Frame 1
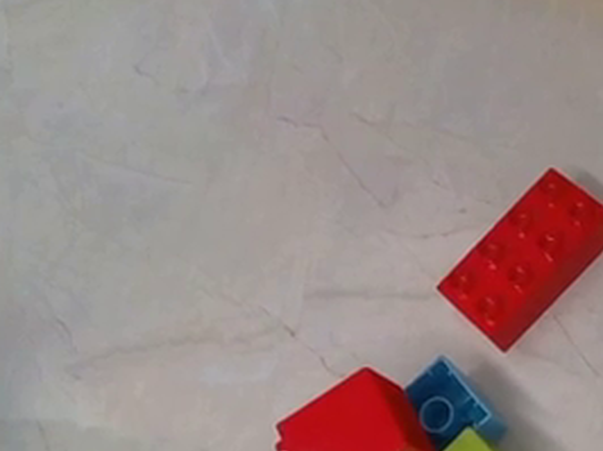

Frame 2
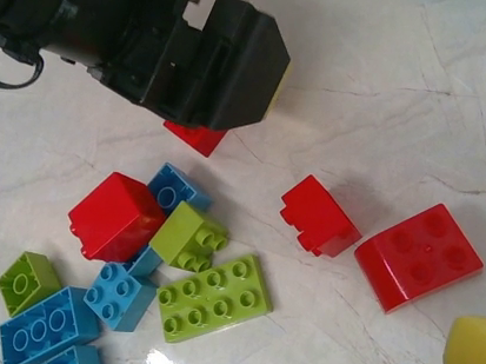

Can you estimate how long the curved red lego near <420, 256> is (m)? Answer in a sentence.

Tip to tip, the curved red lego near <420, 256> measures about 0.046 meters.

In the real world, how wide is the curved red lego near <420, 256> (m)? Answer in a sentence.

The curved red lego near <420, 256> is approximately 0.032 meters in width.

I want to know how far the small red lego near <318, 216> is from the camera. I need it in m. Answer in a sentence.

The small red lego near <318, 216> lies at roughly 0.218 meters from the camera.

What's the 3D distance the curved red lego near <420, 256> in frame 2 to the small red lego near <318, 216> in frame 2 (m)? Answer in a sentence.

The distance separating the curved red lego near <420, 256> in frame 2 and the small red lego near <318, 216> in frame 2 is roughly 0.047 meters.

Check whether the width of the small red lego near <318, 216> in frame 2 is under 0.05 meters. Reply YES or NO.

YES

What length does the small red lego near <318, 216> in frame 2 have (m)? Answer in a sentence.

The longest measurement of the small red lego near <318, 216> in frame 2 is around 0.040 meters.

